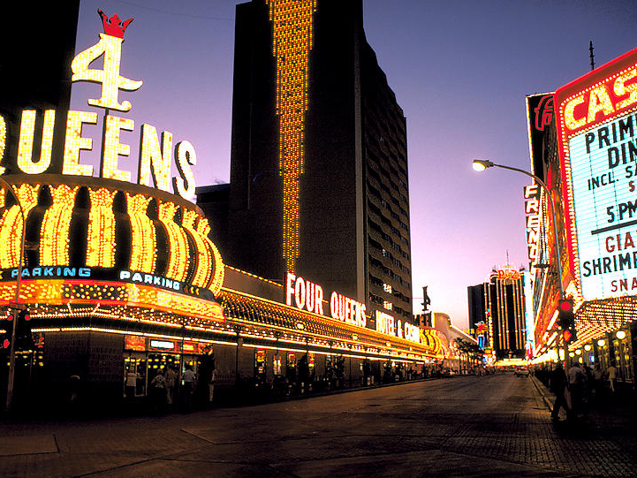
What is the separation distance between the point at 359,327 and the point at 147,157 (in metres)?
37.4

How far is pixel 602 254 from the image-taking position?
684 inches

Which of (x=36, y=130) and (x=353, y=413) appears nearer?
(x=353, y=413)

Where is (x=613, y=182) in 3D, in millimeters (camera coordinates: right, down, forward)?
(8545, -1637, 16941)

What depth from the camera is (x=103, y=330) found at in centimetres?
2486

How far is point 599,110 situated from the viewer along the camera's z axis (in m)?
17.8

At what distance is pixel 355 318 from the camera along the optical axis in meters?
59.6

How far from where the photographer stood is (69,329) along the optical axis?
80.4ft

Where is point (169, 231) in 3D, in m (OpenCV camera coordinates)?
(-6.76, -0.36, 26.57)

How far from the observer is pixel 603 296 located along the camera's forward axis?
17.2 m

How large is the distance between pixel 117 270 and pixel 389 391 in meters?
24.9

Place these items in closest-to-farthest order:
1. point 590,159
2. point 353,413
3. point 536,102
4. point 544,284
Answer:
point 590,159, point 353,413, point 536,102, point 544,284

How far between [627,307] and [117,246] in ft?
67.2

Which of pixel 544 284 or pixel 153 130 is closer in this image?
pixel 153 130

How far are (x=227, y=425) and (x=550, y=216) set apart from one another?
2185cm

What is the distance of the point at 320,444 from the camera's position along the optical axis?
43.2 feet

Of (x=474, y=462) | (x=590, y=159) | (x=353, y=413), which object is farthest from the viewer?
(x=353, y=413)

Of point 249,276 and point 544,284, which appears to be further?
point 544,284

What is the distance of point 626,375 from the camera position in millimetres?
39580

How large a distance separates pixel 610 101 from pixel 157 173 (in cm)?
1986

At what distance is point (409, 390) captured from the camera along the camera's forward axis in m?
43.7

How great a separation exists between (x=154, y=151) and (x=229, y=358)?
524 inches

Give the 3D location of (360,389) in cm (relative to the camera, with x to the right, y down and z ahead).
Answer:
(350, 1241, 4842)
